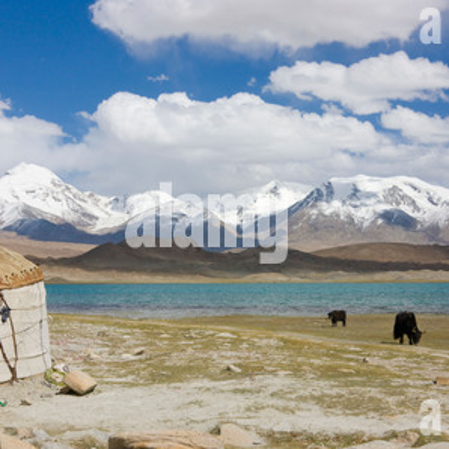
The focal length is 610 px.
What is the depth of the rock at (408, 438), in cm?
903.9
